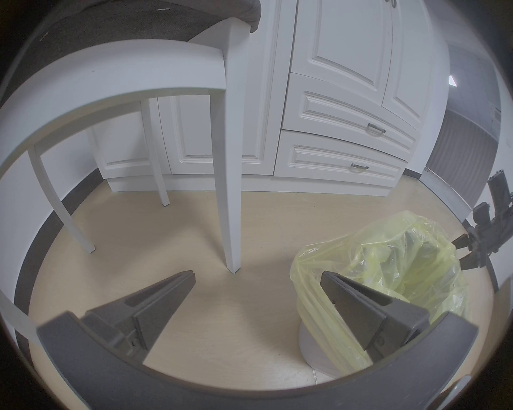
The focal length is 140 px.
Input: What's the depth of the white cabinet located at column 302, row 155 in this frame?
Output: 48.8 cm
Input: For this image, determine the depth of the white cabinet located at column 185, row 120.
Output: 37.0 cm
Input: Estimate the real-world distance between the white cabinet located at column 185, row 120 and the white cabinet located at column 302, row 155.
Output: 42.2 cm
